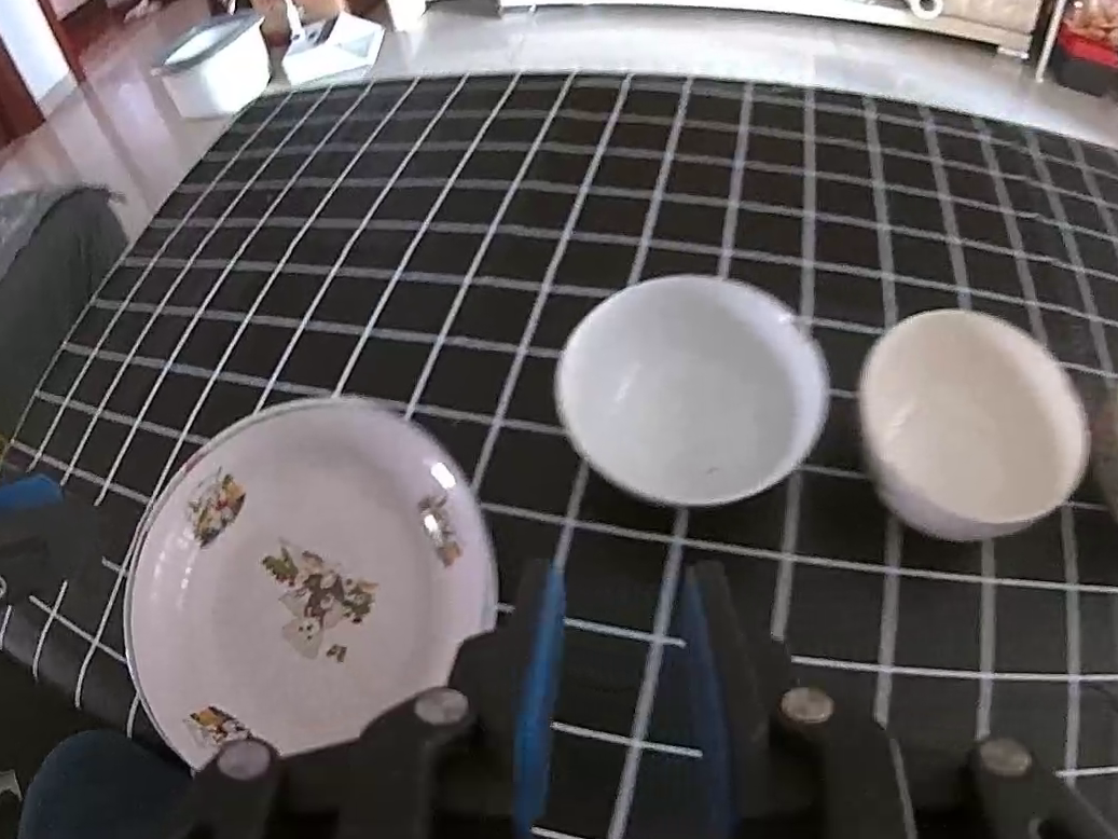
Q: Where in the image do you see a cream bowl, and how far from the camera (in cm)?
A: (968, 421), 29.8 cm
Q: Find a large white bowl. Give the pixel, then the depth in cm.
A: (688, 421), 31.5 cm
